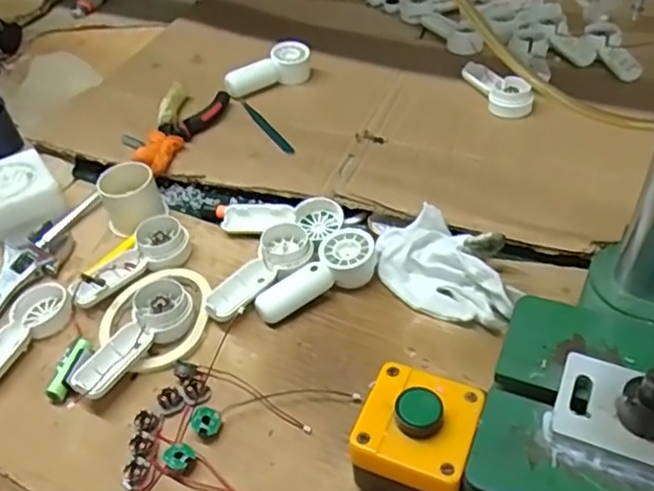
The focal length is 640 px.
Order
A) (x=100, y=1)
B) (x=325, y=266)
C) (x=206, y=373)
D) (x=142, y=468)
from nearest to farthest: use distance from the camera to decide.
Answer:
(x=142, y=468), (x=206, y=373), (x=325, y=266), (x=100, y=1)

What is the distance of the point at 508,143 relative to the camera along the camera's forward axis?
26.49 inches

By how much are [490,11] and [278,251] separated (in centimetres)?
52.5

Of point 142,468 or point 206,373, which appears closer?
point 142,468

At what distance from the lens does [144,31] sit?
0.95 meters

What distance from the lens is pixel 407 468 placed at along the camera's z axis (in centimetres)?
36.8

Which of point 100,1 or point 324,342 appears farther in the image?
point 100,1

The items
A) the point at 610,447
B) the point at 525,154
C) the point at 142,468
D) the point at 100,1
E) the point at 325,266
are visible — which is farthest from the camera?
the point at 100,1

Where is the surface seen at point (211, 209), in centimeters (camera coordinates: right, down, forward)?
(-11.3, -3.5, 62.9)

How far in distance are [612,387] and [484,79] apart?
469mm

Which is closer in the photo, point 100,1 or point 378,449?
point 378,449

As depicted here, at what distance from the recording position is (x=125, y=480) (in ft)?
1.40

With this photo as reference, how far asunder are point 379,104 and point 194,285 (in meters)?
0.33

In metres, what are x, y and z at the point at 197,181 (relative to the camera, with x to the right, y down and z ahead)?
(-0.134, -0.066, 0.662)

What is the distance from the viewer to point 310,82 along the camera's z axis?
0.79 meters

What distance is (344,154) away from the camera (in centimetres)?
67.0

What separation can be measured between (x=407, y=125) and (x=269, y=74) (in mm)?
187

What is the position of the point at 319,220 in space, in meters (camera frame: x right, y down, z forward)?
(-0.007, -0.024, 0.610)

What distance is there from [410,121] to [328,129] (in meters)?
0.09

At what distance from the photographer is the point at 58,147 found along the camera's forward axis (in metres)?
0.69

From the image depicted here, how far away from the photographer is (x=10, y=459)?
1.479ft

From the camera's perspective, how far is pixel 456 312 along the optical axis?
0.51 meters

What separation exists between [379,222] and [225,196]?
0.16 m
